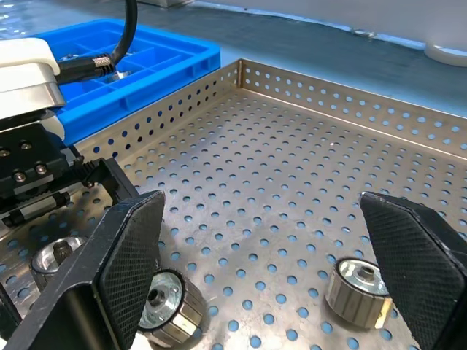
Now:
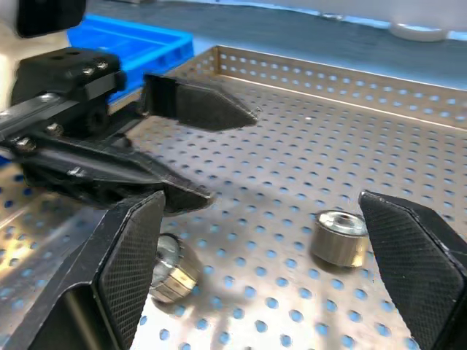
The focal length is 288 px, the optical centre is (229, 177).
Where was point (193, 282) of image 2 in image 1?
[195, 327]
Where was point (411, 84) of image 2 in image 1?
[448, 116]
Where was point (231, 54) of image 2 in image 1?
[256, 68]
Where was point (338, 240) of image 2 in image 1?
[358, 298]
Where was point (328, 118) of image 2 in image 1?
[354, 146]
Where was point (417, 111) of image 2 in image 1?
[453, 146]
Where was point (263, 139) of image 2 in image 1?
[283, 164]
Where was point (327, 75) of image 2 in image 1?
[356, 99]
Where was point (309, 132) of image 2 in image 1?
[332, 160]
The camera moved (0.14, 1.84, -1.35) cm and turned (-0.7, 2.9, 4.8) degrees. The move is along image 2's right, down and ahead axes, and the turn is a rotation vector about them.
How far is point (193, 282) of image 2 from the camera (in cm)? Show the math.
In image 1: (195, 327)
Lens distortion: small
With the camera's turn undone = (195, 327) rotated by (0.7, -2.9, -4.8) degrees = (193, 326)
Parallax in y = 326 - 282 = 44 px
Pixels from centre = 326 - 177 = 149 px
Depth = (focal length * move down - pixels from centre * move ahead) / parallax = (288 * 1.84 - 149 * (-1.35)) / 44 = (529.92 - (-201.15)) / 44 = 731.07 / 44 = 16.6 cm
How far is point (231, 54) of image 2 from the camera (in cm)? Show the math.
In image 1: (256, 68)
Lens distortion: small
With the camera's turn undone = (256, 68) rotated by (0.7, -2.9, -4.8) degrees = (232, 63)
Parallax in y = 63 - 54 = 9 px, too small to triangulate
Depth by eye: about 37.2 cm
